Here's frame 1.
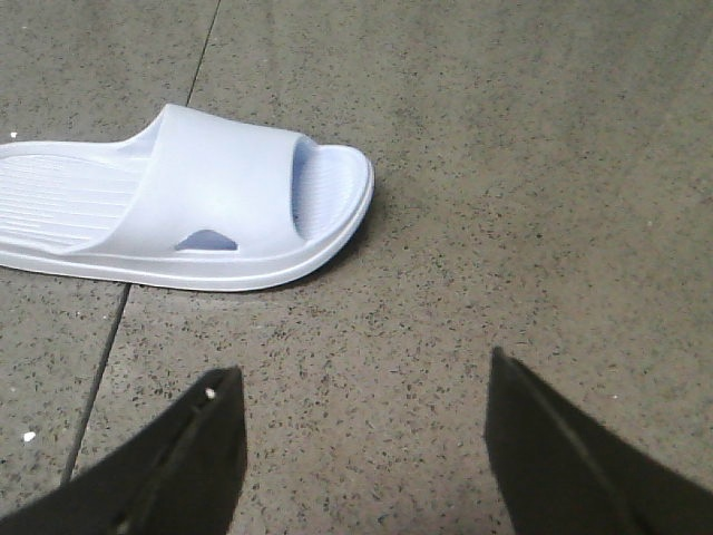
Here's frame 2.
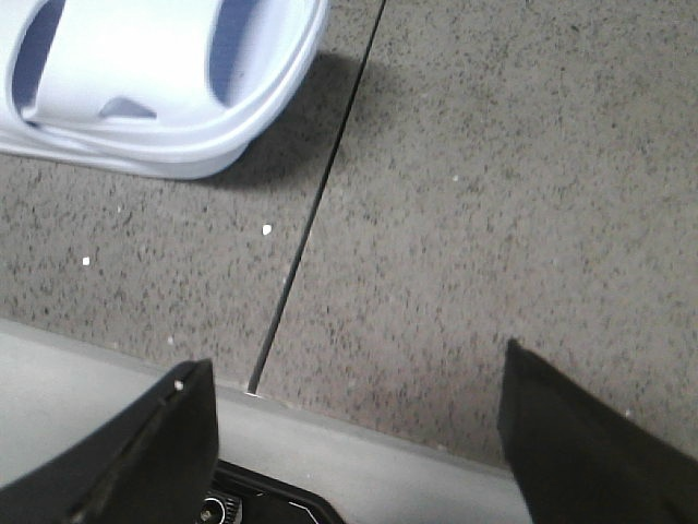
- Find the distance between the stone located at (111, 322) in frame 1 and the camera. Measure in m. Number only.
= 0.29
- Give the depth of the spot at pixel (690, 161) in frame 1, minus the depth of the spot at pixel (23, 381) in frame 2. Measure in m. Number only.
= -0.79
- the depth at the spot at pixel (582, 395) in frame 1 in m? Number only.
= 0.27
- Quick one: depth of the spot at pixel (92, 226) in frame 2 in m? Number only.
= 0.31
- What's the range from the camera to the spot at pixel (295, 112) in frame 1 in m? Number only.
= 0.41
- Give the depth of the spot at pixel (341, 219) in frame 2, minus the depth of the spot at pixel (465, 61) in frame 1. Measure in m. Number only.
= -0.15
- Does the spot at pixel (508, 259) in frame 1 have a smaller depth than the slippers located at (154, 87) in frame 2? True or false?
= False
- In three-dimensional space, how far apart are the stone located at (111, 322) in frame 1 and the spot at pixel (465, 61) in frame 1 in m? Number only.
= 0.34
